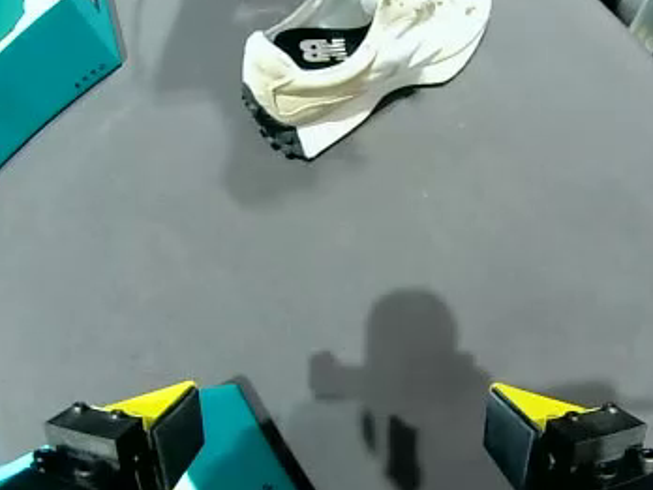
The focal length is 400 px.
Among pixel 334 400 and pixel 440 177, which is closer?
pixel 334 400

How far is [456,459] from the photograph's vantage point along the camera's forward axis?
0.275 meters

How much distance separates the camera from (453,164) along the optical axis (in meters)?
0.339

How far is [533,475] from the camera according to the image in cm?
7.1

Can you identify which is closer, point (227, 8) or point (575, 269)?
point (575, 269)

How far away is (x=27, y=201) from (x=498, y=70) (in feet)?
1.878

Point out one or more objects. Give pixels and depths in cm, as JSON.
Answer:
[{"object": "shoe", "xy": [366, 45], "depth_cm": 27.6}]

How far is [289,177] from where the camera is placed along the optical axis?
35.4 cm

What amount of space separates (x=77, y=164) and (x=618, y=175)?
590mm

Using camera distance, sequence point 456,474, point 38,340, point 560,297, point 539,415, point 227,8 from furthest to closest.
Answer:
1. point 227,8
2. point 38,340
3. point 560,297
4. point 456,474
5. point 539,415

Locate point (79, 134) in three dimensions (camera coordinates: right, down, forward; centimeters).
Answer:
(-30.6, -13.4, 40.7)

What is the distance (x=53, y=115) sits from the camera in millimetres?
419

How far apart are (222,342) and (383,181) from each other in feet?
0.646

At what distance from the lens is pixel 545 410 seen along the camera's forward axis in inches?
3.14

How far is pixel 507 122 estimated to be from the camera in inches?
13.52

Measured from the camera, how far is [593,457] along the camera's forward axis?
0.189ft

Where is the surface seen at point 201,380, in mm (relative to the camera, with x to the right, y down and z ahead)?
(-109, 115, 316)

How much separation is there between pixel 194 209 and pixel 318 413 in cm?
21.3
